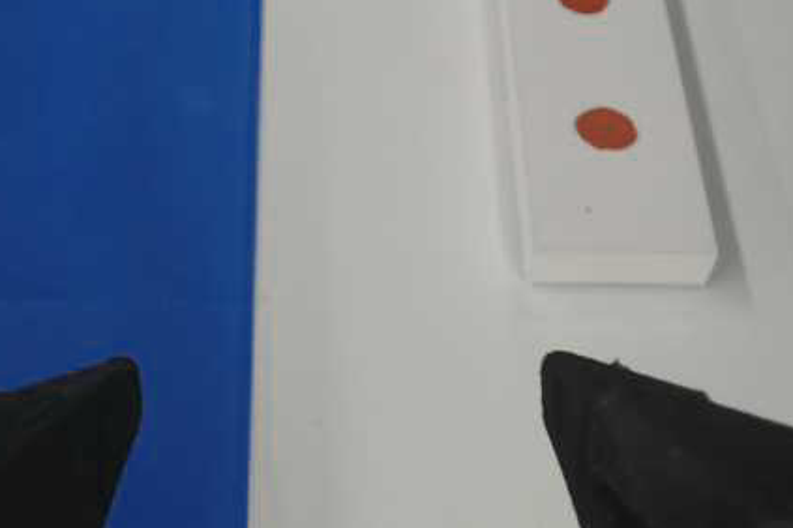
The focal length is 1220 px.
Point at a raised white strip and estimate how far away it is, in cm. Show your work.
Pixel: (612, 220)
Opposite edges: (498, 87), (681, 61)
Size in the image = √((681 - 498)² + (87 - 61)²) = 185 px
Real size ≈ 6.0 cm
Depth = focal length × real size / size in the image = 1220 × 6.0 / 185 = 39.6 cm
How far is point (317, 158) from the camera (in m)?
0.39
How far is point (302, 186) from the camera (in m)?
0.39
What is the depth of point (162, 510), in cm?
32.6
